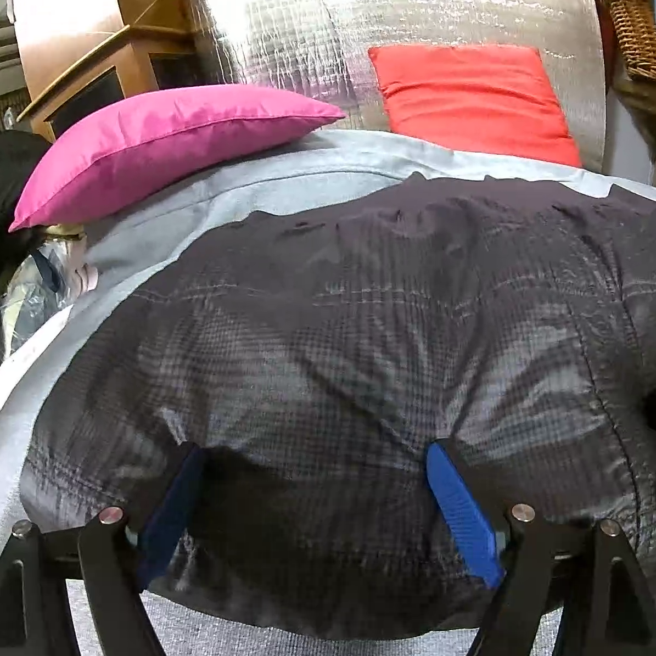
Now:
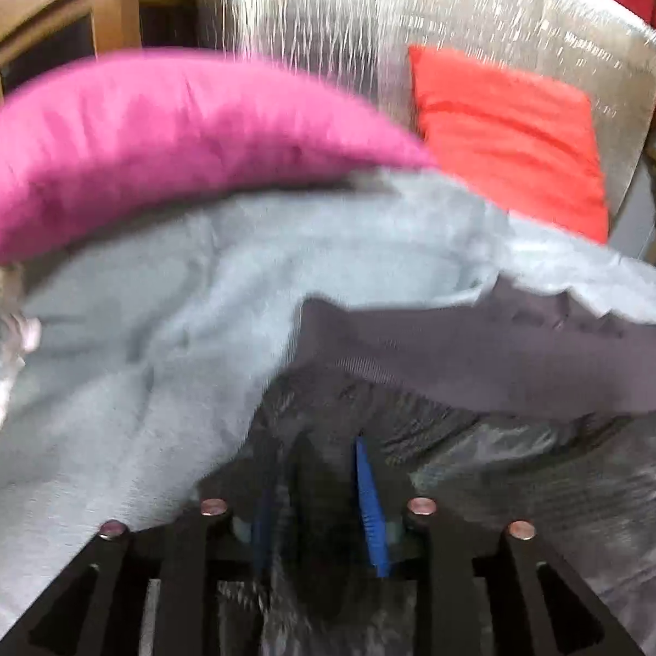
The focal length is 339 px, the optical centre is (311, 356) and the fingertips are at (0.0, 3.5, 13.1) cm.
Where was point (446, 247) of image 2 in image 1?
[371, 169]
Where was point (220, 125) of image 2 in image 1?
[194, 119]
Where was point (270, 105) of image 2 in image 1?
[222, 103]
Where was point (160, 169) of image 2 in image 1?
[166, 147]
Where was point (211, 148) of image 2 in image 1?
[192, 133]
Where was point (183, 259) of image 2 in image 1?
[190, 208]
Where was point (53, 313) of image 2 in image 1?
[108, 257]
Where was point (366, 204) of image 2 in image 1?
[307, 154]
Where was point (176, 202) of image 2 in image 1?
[184, 177]
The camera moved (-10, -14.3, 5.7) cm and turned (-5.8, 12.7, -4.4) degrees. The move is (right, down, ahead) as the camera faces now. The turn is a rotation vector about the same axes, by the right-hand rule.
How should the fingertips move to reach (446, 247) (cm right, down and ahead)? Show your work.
Match in image 1: (371, 169)
Lens distortion: noticeable, but triangulation still works here
Without the rotation = (371, 169) rotated by (5.8, -12.7, 4.4) degrees = (313, 128)
Shift in x = 313 - 446 = -133 px
Pixels from centre = 313 - 311 = 2 px
Depth = (focal length * move right - pixels from centre * move ahead) / shift = (339 * (-10) - 2 * 5.7) / (-133) = (-3390 - 11.4) / (-133) = -3401.4 / (-133) = 25.6 cm
Right of the camera ~ 11.2 cm
Down from the camera ~ -9.1 cm
Offset = (right, down, depth) - fingertips = (11.2, -9.1, 25.6) - (0.0, 3.5, 13.1) = (11.2, -12.6, 12.5) cm
Between the fingers? no
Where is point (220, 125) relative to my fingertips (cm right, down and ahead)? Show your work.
Match in image 1: (194, 119)
Lens distortion: too large to triangulate
Depth ~ 15.1 cm
Right of the camera ~ -5.0 cm
Down from the camera ~ -12.7 cm
Offset = (right, down, depth) - fingertips = (-5.0, -12.7, 15.1) - (0.0, 3.5, 13.1) = (-5.0, -16.2, 2.0) cm
Between the fingers? no
